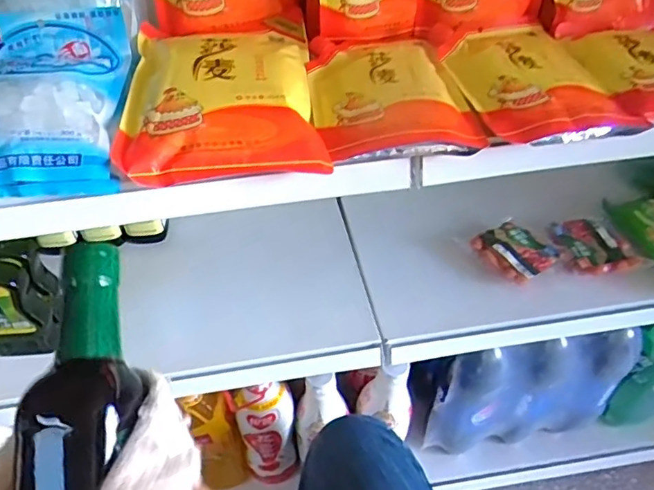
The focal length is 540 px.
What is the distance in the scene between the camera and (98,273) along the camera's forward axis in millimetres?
310

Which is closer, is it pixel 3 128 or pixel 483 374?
pixel 3 128

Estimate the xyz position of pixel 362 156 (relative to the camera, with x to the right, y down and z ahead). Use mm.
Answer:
(30, -77, 467)

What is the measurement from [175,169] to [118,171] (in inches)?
1.76

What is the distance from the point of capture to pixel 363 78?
1.741 feet

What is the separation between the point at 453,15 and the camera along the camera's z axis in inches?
24.11

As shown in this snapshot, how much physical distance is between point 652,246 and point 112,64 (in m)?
0.806

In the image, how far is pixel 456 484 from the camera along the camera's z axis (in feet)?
3.674

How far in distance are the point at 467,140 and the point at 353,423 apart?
1.263 feet

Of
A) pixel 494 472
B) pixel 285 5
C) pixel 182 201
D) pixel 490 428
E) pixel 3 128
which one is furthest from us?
pixel 494 472

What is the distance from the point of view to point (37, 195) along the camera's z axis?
42.5cm

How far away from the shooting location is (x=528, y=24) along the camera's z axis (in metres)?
0.652

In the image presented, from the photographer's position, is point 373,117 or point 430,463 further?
point 430,463

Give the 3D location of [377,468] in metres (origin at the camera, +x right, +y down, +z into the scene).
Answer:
(0.056, 0.247, 0.595)

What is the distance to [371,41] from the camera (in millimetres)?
616

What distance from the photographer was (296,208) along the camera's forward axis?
875mm

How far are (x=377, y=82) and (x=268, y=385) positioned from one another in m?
0.461

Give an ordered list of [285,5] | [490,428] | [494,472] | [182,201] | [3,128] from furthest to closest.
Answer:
[494,472]
[490,428]
[182,201]
[285,5]
[3,128]

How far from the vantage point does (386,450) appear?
2.073 feet

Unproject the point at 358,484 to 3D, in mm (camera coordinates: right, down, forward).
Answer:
(33, 254, 570)

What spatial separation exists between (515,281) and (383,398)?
264 millimetres

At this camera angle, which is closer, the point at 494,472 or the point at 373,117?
the point at 373,117

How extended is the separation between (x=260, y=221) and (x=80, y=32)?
42.7cm
